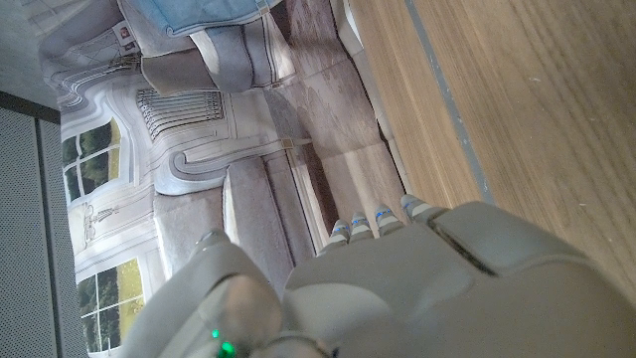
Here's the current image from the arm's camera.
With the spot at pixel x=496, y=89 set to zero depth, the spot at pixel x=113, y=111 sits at 37.1 cm.
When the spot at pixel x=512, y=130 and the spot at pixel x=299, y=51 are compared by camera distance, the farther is the spot at pixel x=299, y=51.
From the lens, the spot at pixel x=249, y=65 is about 59.1 cm away.
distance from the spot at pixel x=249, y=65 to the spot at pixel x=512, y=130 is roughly 59.6 cm
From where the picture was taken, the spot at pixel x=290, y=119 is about 54.3 cm away.
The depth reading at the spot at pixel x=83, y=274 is 52.9 cm.
